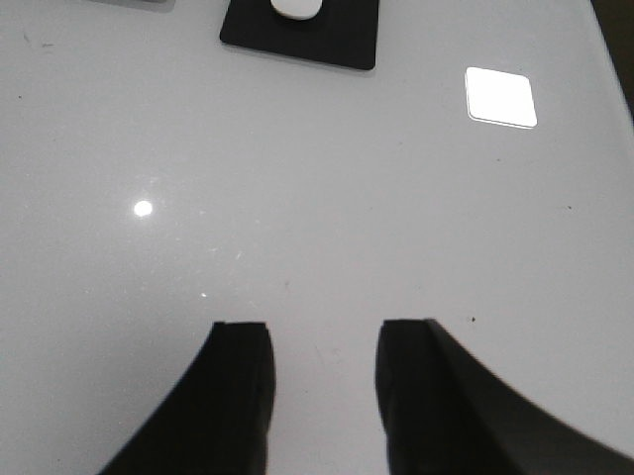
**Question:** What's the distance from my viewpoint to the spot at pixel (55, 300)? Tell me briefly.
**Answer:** The camera is 34.8 centimetres from the spot at pixel (55, 300).

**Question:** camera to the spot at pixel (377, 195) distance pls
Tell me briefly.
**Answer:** It's roughly 43.4 centimetres from the lens.

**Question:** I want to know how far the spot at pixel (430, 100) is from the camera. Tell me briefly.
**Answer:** The camera is 50.3 centimetres from the spot at pixel (430, 100).

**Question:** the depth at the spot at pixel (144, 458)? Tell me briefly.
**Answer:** Around 7.1 centimetres.

